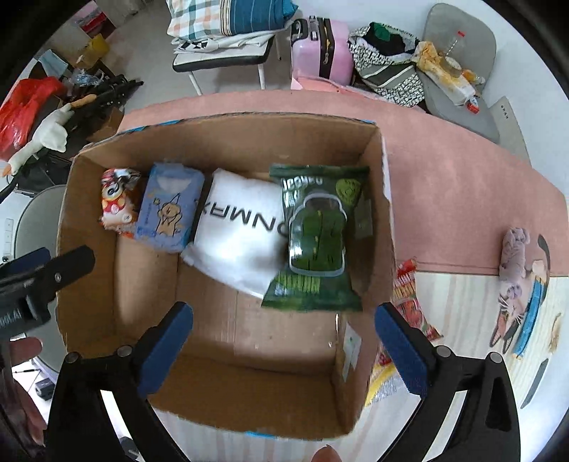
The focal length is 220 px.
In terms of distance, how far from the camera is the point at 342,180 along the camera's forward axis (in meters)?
0.159

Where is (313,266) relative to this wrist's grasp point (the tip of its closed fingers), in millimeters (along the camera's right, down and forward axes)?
(21, -18, 23)

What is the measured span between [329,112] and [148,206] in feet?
0.837

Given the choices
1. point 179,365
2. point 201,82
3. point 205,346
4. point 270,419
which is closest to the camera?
point 270,419

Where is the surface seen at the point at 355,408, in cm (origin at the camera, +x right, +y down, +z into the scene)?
(5.7, 13.1, 12.6)

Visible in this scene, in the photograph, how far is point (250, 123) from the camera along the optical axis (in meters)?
0.153

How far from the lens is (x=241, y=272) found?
0.190 m

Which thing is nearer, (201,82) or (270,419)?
(270,419)

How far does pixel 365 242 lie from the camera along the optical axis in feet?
0.560

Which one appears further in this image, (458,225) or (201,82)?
(201,82)

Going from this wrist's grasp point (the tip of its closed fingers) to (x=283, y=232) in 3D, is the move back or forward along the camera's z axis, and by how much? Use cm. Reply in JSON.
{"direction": "forward", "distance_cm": 5.2}

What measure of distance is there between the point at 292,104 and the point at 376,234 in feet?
0.703

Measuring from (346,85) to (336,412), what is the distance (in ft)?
3.071

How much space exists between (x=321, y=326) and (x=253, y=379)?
98 mm

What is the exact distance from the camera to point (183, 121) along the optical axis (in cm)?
14.7

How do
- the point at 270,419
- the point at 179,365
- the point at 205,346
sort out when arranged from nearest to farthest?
the point at 270,419, the point at 179,365, the point at 205,346

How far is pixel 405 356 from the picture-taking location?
2.80 inches

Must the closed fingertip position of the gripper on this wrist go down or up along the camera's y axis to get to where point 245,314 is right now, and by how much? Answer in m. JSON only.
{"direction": "down", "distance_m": 0.048}

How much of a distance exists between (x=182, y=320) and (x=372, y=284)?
0.427 feet

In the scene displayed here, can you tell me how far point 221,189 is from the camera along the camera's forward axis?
0.199 metres

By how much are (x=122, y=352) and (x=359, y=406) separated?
0.159 meters

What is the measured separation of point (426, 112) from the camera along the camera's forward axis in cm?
57.7

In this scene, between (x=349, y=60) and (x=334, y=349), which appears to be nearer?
(x=334, y=349)

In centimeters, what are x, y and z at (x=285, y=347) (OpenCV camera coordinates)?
(0.3, 12.3, 22.8)

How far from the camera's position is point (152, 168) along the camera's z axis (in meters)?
0.218

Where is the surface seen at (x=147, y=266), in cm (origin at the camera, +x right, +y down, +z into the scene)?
(-17.8, 3.5, 24.7)

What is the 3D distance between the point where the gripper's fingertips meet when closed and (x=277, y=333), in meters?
0.123
